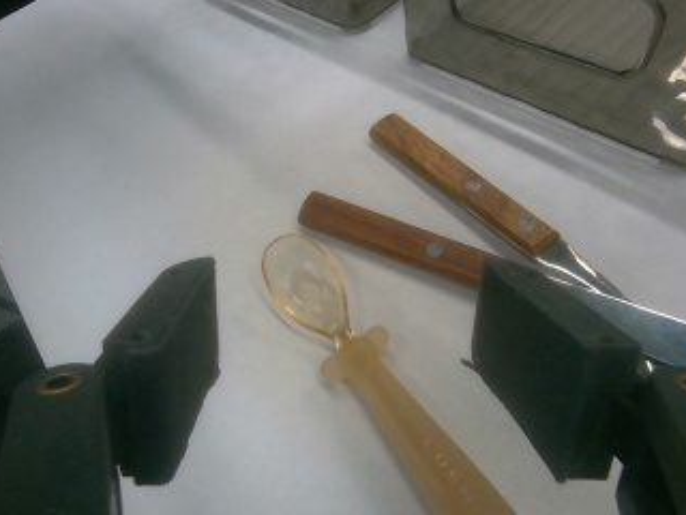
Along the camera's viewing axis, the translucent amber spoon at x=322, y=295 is 7 inches out.
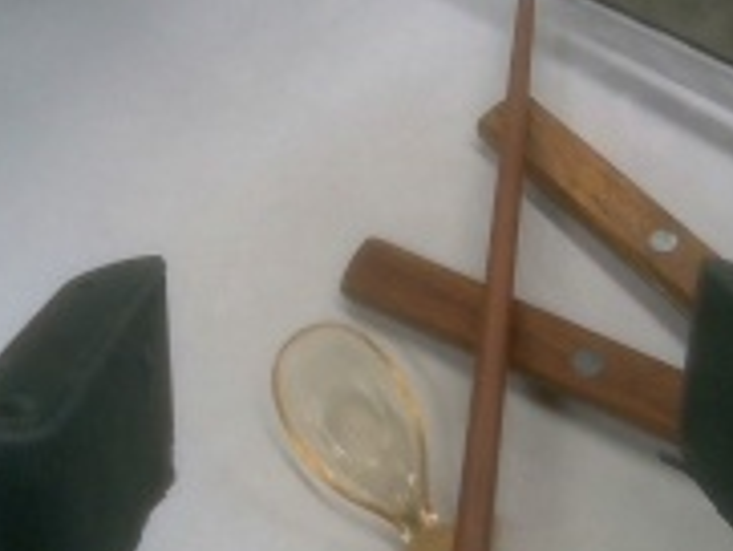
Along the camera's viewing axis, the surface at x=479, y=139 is 9 inches out.
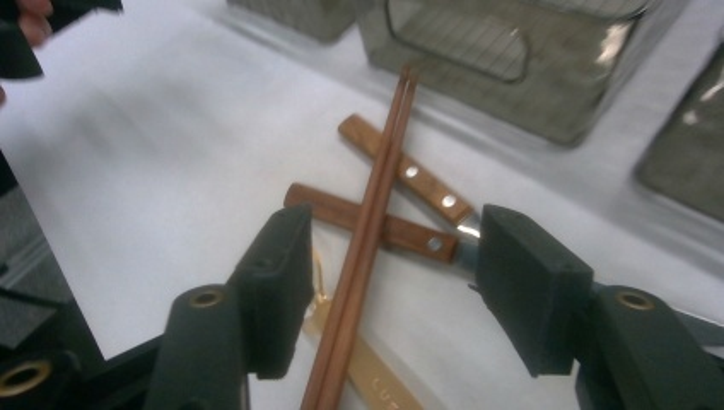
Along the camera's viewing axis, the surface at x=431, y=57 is 8 inches out.
